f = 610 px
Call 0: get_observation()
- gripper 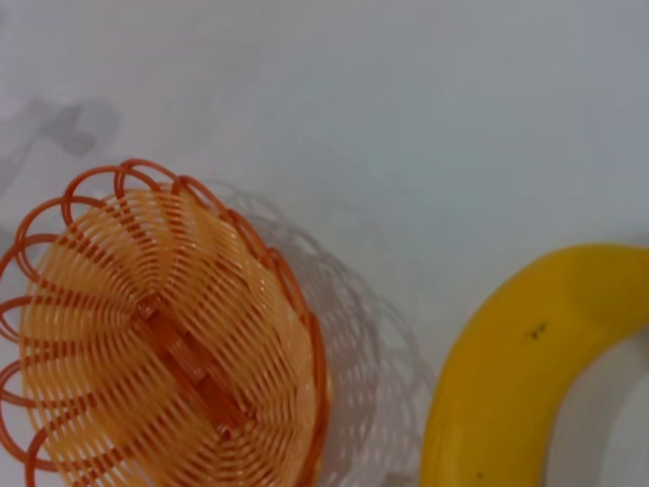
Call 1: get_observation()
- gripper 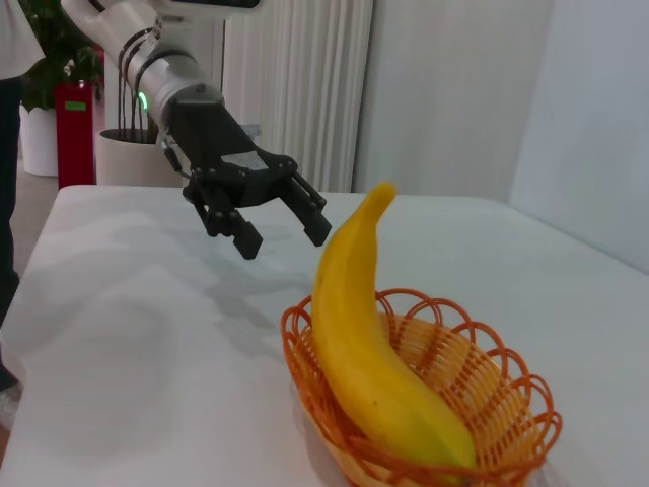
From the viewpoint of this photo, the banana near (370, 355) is 12 inches away.
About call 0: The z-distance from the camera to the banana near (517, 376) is 7 inches.
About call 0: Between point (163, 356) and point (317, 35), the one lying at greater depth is point (317, 35).
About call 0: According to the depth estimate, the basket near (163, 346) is 10 inches from the camera.
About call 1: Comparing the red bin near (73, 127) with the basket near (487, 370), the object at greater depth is the red bin.
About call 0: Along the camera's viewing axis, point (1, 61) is 17 inches out.
